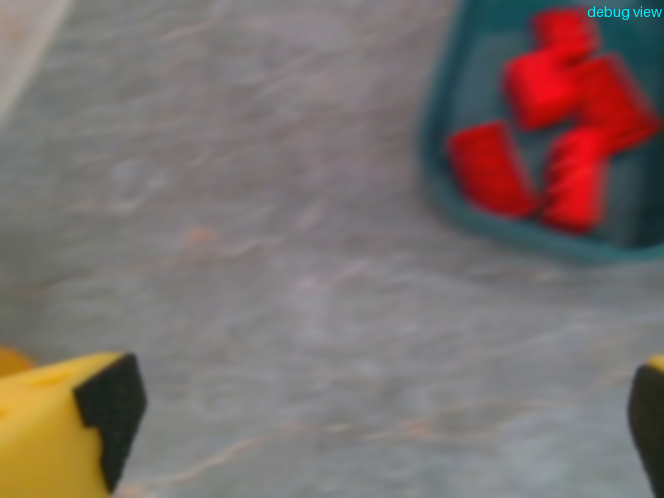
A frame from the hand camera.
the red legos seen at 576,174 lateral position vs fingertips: right: 116 millimetres
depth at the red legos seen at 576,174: 307 millimetres
